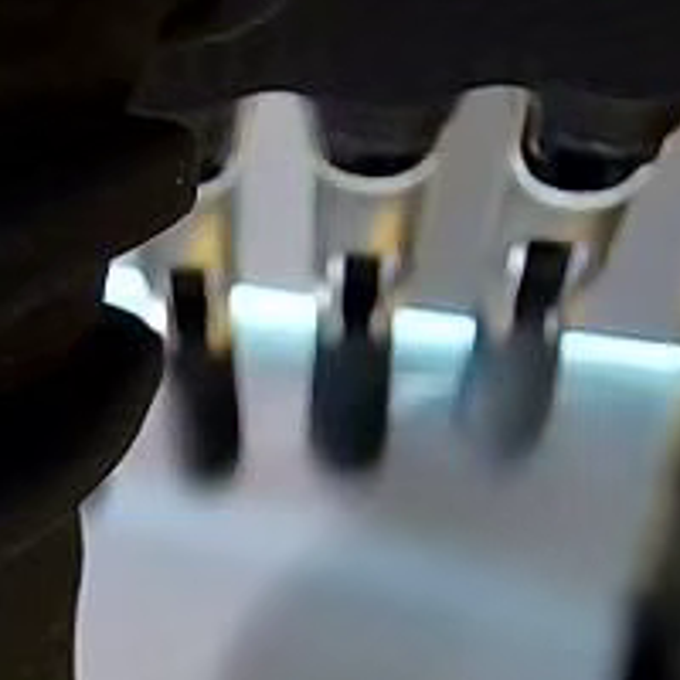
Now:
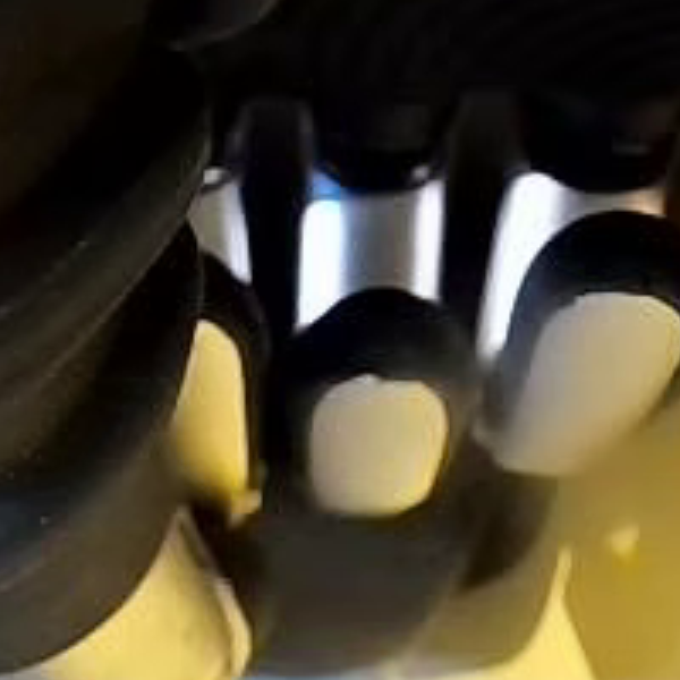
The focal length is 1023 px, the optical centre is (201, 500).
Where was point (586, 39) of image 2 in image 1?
on the gripper
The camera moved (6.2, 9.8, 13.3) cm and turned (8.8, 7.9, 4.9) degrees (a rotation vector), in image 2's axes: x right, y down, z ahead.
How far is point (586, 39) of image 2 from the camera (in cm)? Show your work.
Match in image 1: it moves with the camera, so can't triangulate
Estimated depth ≈ 9.8 cm
